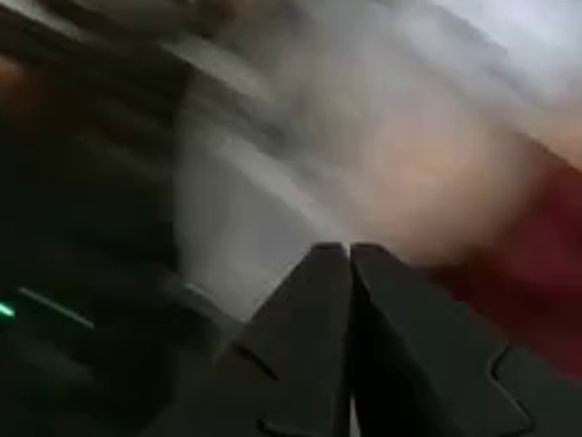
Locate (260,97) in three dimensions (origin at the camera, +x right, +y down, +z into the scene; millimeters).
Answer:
(-29, -116, 758)

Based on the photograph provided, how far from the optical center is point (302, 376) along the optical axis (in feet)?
0.230

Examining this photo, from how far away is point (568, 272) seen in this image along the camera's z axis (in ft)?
1.346

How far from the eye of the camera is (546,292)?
1.375ft

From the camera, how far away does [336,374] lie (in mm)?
71

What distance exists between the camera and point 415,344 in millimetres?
76

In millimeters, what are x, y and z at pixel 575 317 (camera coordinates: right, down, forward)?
(141, 48, 404)

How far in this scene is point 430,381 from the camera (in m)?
0.069

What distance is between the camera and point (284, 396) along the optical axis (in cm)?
6.7

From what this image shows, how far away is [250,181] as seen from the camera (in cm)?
72.4

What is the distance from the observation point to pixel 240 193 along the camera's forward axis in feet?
2.349

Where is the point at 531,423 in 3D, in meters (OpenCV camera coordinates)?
(0.018, 0.015, 0.061)
